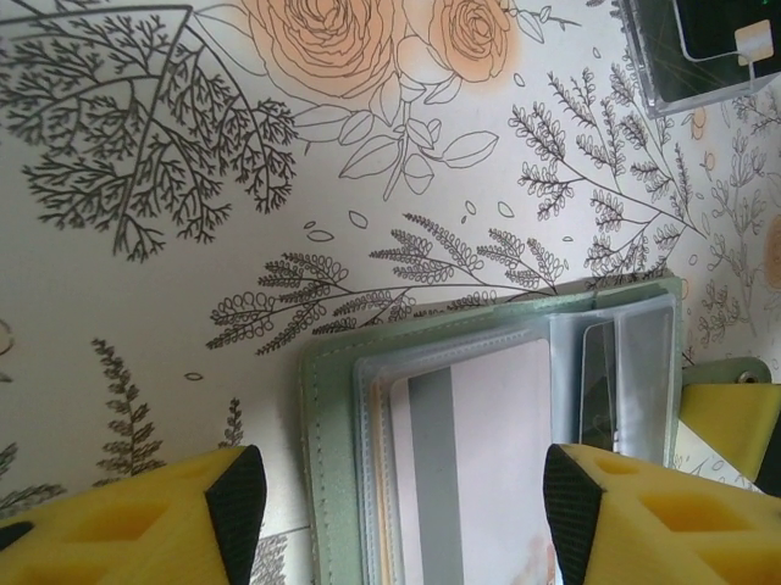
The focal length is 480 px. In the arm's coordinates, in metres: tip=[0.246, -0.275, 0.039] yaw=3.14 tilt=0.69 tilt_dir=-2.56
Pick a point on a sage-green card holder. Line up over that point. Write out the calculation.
Sage-green card holder: pixel (330, 411)
Where the gripper would land: (349, 432)
Gap right in the image ≈ -0.004 m
Gap up in the image ≈ 0.005 m
Image right, in the arm's axes = (cos(yaw), sin(yaw)) = (cos(3.14), sin(3.14)) = (-1.000, 0.002)
Image up, in the arm's axes = (-sin(yaw), cos(yaw)) = (-0.002, -1.000)
Move = gap right × image right + gap up × image up = -0.004 × (-1.000, 0.002) + 0.005 × (-0.002, -1.000) = (0.004, -0.005) m
Goal = tip + move = (0.246, -0.275) + (0.004, -0.005) = (0.250, -0.280) m
Length of the move = √(0.004² + (-0.005)²) = 0.006 m
Lined up to begin with (within 0.02 m)? 0.006 < 0.02, so yes
